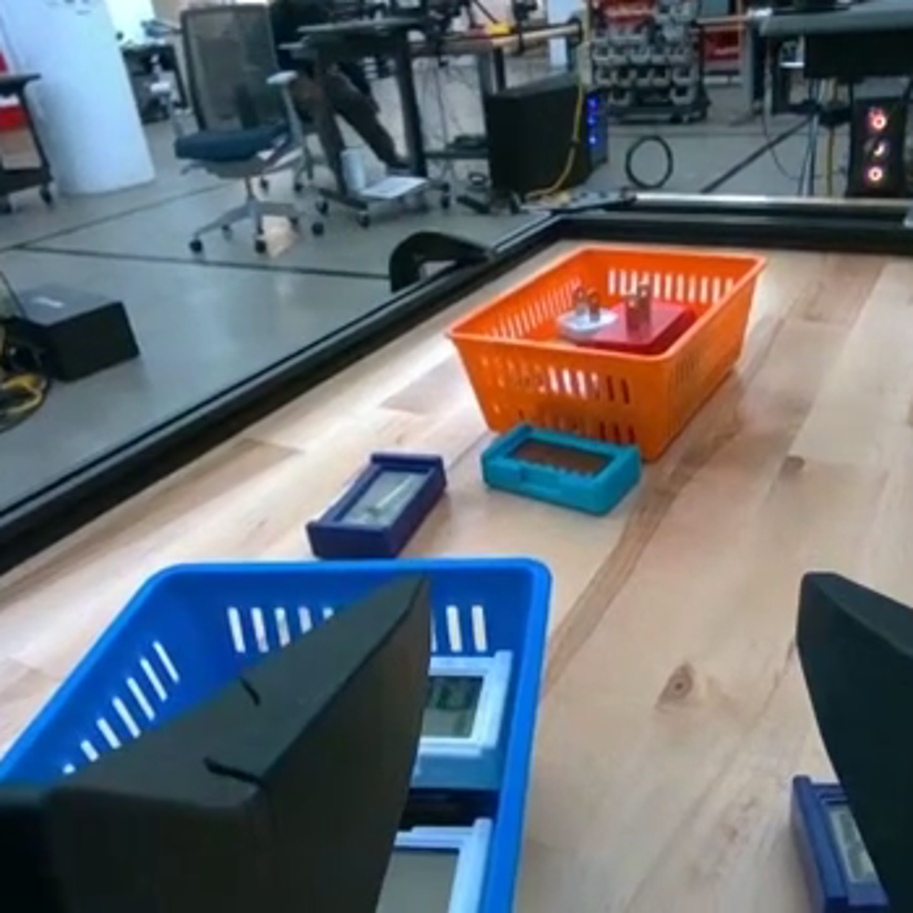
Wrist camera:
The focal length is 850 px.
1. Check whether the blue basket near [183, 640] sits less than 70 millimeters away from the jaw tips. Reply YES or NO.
NO
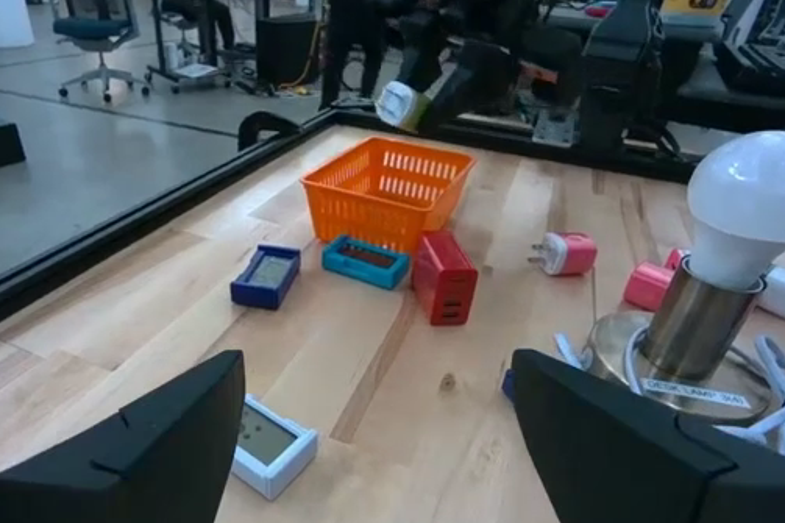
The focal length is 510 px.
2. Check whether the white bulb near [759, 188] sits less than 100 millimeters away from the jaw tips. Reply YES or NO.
NO
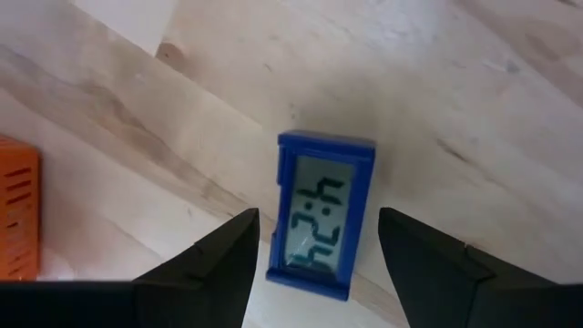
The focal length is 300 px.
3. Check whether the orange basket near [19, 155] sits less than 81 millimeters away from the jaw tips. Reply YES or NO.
NO
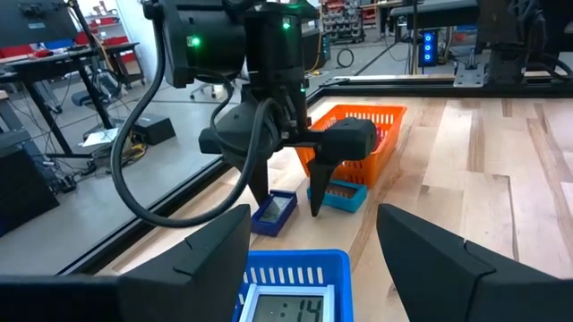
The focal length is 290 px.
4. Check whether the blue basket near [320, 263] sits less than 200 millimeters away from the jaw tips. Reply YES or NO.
YES
